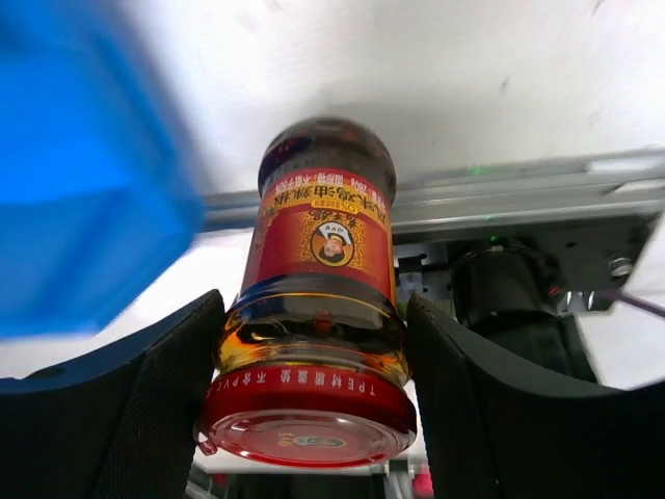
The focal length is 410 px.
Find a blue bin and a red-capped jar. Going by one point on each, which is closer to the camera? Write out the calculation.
Blue bin: pixel (102, 208), depth ≈ 26.0 cm
Red-capped jar: pixel (306, 394), depth ≈ 9.6 cm
Depths: 9.6 < 26.0
Closer: red-capped jar
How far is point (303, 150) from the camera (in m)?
0.170
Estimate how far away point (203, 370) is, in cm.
11.9
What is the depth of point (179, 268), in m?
0.335
